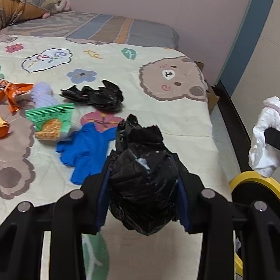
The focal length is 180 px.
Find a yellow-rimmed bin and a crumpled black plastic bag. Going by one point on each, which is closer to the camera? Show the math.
Yellow-rimmed bin: at (275, 195), depth ≈ 34.9 cm
Crumpled black plastic bag: at (141, 178), depth ≈ 9.0 cm
Depths: 9.0 < 34.9
Answer: crumpled black plastic bag
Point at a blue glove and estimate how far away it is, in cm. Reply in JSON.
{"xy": [85, 151], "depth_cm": 24.1}
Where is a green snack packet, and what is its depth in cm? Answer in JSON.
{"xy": [51, 122], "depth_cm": 23.7}
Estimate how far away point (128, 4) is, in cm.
141.2
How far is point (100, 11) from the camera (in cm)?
146.3
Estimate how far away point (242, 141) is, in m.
1.159
